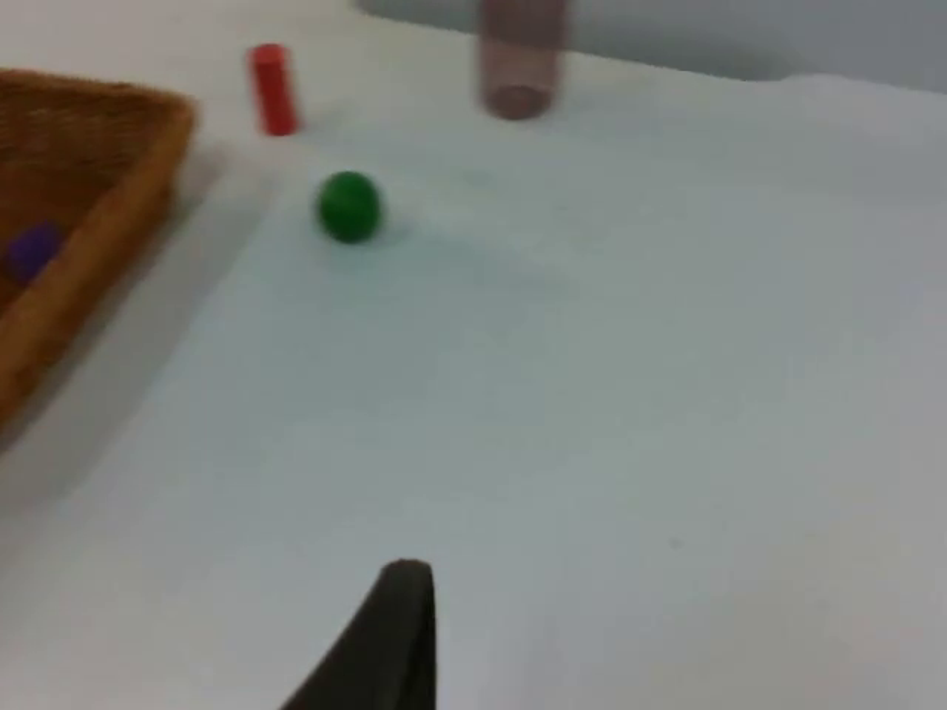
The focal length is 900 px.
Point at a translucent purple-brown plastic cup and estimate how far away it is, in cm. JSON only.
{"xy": [524, 33], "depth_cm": 63.3}
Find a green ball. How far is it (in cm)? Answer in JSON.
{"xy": [349, 198], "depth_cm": 57.5}
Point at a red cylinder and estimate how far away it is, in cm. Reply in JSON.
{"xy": [268, 58], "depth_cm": 64.5}
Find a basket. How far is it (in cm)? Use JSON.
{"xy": [93, 151], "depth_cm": 64.1}
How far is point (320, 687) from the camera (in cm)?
8.4
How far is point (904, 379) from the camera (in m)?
0.505
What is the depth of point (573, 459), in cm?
47.6
